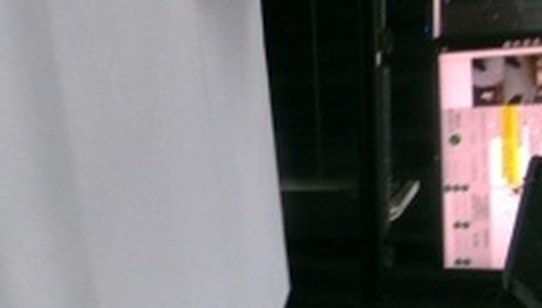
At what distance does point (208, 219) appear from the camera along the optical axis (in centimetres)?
28.8

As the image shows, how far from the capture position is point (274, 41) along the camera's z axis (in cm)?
170.0

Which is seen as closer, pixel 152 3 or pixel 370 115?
pixel 152 3

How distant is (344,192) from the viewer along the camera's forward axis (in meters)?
1.79

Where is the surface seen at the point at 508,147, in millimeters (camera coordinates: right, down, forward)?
(597, -16, 1596)

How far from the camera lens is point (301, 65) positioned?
5.590 ft

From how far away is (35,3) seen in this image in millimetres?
146

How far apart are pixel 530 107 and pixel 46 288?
1608 mm

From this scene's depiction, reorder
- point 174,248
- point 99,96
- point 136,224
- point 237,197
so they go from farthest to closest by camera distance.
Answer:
point 237,197, point 174,248, point 136,224, point 99,96

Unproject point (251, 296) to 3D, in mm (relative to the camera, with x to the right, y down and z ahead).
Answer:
(-14, 91, 371)

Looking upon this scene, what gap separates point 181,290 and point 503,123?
1.49m

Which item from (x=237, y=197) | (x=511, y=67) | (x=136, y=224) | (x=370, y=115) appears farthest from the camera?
(x=511, y=67)

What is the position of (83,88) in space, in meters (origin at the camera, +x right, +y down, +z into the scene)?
(-0.057, -0.020, 0.170)

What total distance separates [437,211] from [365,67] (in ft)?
1.93

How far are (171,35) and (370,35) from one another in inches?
39.26

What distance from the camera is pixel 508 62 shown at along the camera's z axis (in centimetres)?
156.9

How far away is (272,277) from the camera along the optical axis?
1.422 ft

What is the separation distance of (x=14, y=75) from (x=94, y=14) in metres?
0.05

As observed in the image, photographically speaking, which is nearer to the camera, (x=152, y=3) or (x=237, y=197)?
(x=152, y=3)

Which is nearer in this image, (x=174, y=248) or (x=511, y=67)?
(x=174, y=248)

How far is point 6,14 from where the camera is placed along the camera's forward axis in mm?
134

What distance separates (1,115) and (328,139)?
1.64 metres

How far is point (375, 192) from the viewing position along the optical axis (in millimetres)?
1307
